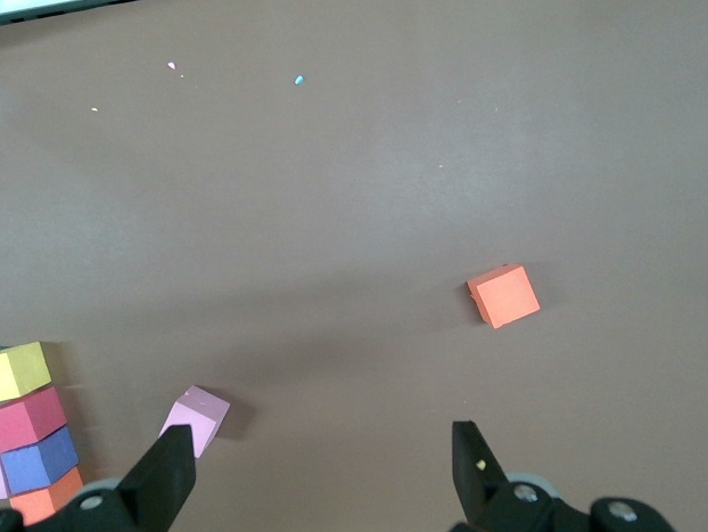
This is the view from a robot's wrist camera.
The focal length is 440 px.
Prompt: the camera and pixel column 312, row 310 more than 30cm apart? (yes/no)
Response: yes

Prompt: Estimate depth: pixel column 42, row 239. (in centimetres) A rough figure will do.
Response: 63cm

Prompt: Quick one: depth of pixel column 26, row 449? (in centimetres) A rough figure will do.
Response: 60cm

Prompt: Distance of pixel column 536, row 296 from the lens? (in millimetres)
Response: 598mm

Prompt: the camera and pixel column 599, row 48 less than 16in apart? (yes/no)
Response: no

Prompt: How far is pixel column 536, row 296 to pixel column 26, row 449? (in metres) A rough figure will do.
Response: 0.73m

